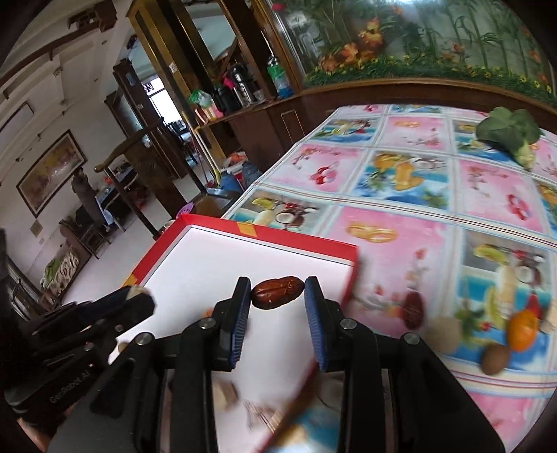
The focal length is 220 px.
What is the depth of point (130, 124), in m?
3.338
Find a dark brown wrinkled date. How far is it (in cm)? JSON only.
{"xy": [273, 293], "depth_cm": 11.4}
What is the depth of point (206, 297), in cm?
21.0
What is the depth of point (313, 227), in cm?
24.3
